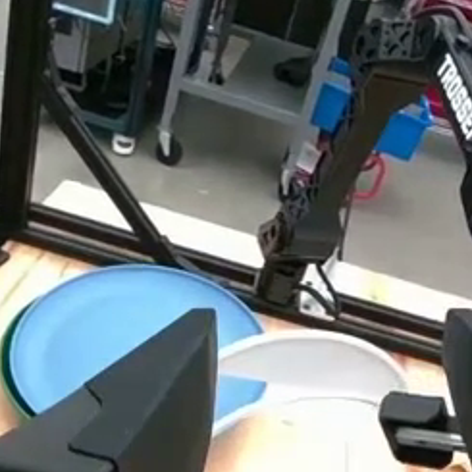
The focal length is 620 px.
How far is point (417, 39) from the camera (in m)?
0.54
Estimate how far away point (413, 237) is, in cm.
291.0
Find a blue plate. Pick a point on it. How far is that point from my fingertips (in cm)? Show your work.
Where the fingertips would meet: at (329, 330), depth: about 10.9 cm
Blue plate: at (97, 316), depth: about 69.4 cm
Ahead = object depth - fingertip depth = 69.4 - 10.9 = 58.5 cm
Right of the fingertips: about -20.2 cm
Down from the fingertips: about 8.5 cm
Total distance = sqrt(ahead^2 + right^2 + down^2) = sqrt(58.5^2 + (-20.2)^2 + 8.5^2) = 62.5 cm
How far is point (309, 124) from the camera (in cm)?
274.2
